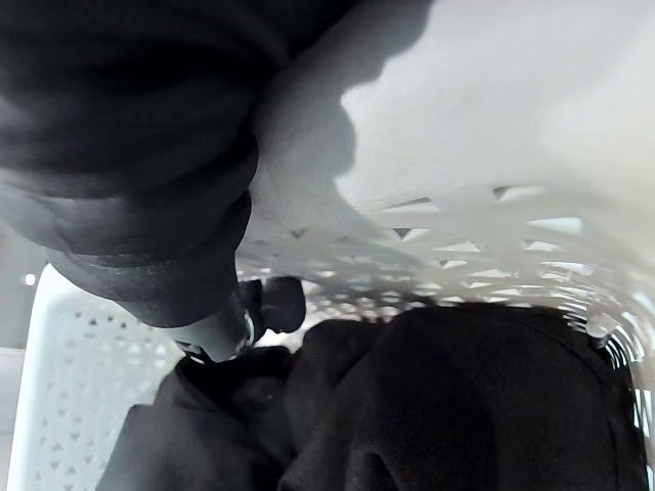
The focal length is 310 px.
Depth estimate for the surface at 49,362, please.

about 149 millimetres

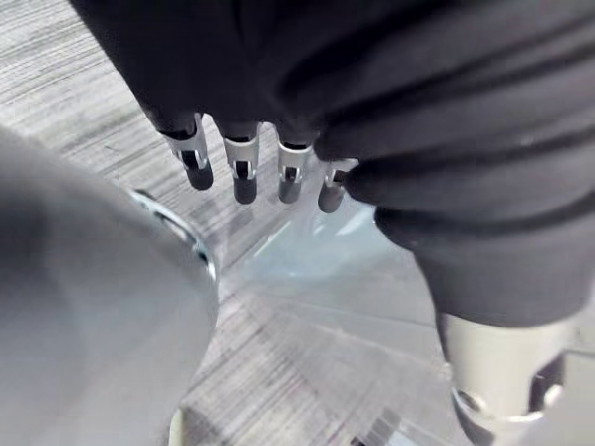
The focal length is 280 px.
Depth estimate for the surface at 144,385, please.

about 141 millimetres

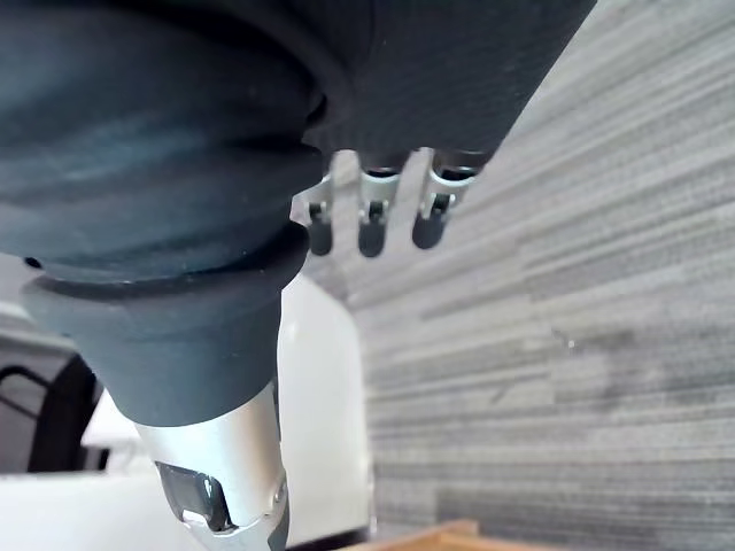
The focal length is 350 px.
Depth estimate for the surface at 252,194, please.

about 55 millimetres

